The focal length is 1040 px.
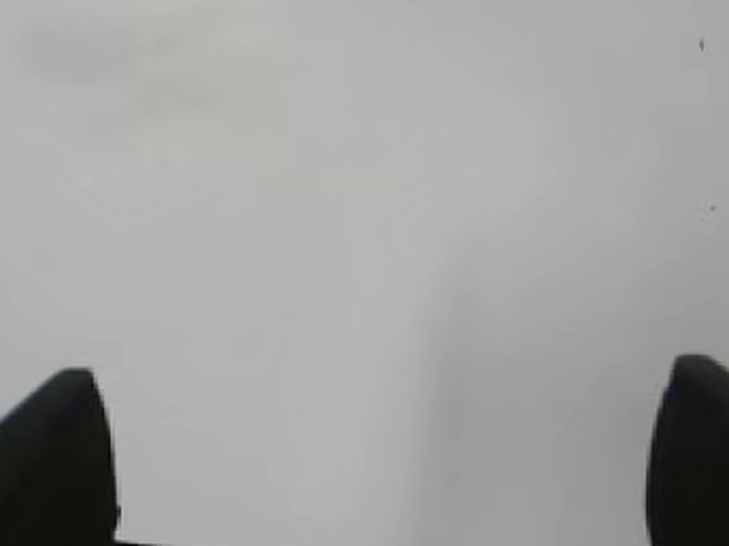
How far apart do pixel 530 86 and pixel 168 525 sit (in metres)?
0.163

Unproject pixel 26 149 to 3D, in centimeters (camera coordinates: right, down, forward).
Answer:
(-9.5, -3.5, 29.5)

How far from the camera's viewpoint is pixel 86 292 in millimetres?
300

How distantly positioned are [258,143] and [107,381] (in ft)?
0.266

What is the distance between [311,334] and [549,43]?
10.5 centimetres

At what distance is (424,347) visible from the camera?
296mm

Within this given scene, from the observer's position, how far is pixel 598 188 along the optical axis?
28.7 cm

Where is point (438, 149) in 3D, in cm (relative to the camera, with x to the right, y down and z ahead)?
(2.1, -3.4, 28.8)

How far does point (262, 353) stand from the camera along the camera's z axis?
0.299 meters

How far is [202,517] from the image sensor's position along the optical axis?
0.307 metres

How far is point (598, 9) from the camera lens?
0.280 m

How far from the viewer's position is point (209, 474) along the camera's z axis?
305mm

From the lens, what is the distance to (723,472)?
0.099 m

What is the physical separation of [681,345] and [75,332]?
0.563ft

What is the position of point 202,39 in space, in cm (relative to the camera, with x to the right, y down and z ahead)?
(-4.5, -6.5, 28.8)

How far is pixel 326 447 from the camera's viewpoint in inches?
11.87

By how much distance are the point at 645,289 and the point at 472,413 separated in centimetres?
6.0

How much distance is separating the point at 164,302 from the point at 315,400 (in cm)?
5.1
